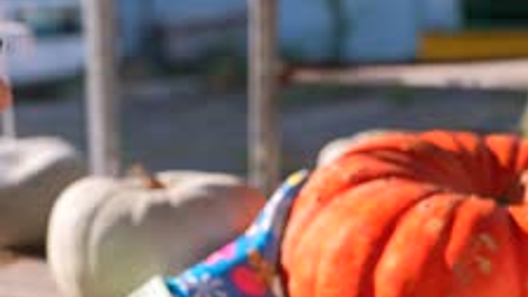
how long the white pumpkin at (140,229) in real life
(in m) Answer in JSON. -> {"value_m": 0.23}
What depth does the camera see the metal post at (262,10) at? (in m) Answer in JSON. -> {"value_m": 2.64}
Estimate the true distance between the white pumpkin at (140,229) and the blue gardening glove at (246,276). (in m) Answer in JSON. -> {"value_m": 0.21}
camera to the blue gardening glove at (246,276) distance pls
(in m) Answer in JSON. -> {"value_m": 1.75}
